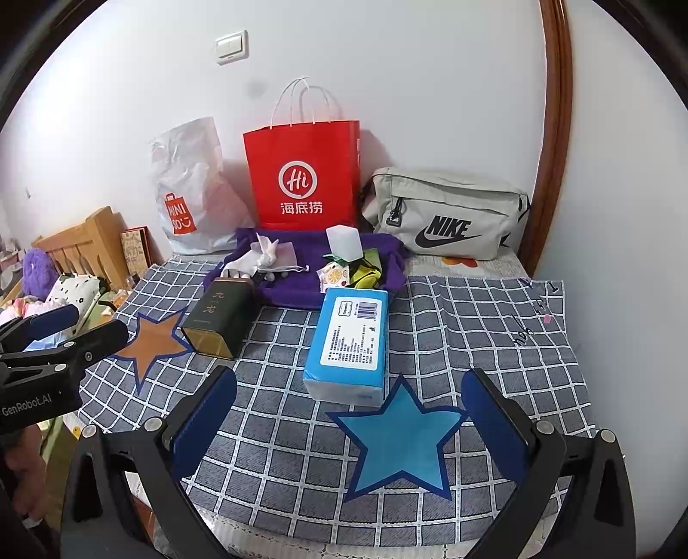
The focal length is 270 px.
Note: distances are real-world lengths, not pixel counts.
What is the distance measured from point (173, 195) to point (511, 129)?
2.663 ft

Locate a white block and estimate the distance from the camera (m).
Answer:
(342,242), 0.432 m

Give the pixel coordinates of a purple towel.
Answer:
(300, 284)

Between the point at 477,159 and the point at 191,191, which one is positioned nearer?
the point at 191,191

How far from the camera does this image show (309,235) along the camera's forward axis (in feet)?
1.889

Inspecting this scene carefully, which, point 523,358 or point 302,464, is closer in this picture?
point 302,464

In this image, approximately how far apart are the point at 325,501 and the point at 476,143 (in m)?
0.734

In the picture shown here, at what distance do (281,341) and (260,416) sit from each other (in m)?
0.126

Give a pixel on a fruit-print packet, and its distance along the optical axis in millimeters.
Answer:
[333,274], 465 millimeters

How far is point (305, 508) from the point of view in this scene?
205 mm

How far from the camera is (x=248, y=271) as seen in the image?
47.3 cm

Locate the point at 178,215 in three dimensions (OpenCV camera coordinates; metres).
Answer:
(-0.386, -0.174, 0.490)

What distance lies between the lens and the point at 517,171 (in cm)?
53.6

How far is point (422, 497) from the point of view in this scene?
0.207 meters

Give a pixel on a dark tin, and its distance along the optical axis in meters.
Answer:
[221, 318], 0.338 meters

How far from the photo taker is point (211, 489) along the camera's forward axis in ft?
0.684

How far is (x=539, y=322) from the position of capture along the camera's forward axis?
39.3 cm

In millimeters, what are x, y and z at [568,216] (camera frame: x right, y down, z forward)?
(533, -186, 460)

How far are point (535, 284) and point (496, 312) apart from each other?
0.154 m

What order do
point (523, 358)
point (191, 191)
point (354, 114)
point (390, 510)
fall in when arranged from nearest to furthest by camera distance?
point (390, 510) < point (523, 358) < point (191, 191) < point (354, 114)

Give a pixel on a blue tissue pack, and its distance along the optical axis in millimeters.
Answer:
(351, 340), 314 millimeters

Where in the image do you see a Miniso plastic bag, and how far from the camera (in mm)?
(184, 194), 457 mm

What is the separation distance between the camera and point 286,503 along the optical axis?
0.209m
